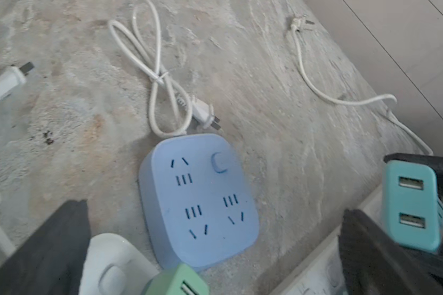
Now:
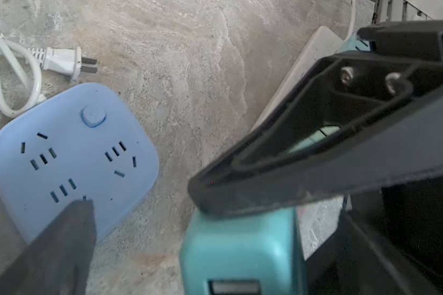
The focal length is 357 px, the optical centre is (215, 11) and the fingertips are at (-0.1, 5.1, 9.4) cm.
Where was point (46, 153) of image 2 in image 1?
[186, 176]
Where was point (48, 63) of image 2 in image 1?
[191, 107]
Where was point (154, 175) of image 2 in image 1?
[254, 236]
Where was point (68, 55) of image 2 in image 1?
[204, 107]
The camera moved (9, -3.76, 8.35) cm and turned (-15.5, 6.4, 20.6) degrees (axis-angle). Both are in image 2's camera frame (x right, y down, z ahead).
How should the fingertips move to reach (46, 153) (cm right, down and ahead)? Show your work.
Same point in image 1: (186, 176)
Lens distortion: small
Corrected for the turn = (186, 176) rotated by (15.5, -6.4, -20.6) degrees = (189, 78)
Parallax in x = 189 - 46 = 143 px
Pixels from centre = 189 - 215 = -26 px
Depth = (focal length * move right - pixels from centre * move ahead) / parallax = (357 * 9 - (-26) * 8.35) / 143 = (3213 - (-217.1)) / 143 = 3430.1 / 143 = 24.0 cm
Right of the camera: about -11.3 cm
Down from the camera: about 8.8 cm
From the fingertips = (right, down, depth) - fingertips = (-11.3, 8.8, 24.0) - (-0.1, 5.1, 9.4) = (-11.2, 3.7, 14.6) cm
Is that point where the fingertips would close? no
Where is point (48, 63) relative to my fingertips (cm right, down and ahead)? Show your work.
Same point in image 1: (191, 107)
Lens distortion: small
Corrected for the turn = (191, 107) rotated by (15.5, -6.4, -20.6) degrees = (170, 20)
Parallax in x = 170 - 48 = 122 px
Pixels from centre = 170 - 215 = -45 px
Depth = (focal length * move right - pixels from centre * move ahead) / parallax = (357 * 9 - (-45) * 8.35) / 122 = (3213 - (-375.75)) / 122 = 3588.75 / 122 = 29.4 cm
Right of the camera: about -13.7 cm
Down from the camera: about 3.9 cm
From the fingertips = (right, down, depth) - fingertips = (-13.7, 3.9, 29.4) - (-0.1, 5.1, 9.4) = (-13.6, -1.2, 20.0) cm
Is that point where the fingertips would close? no
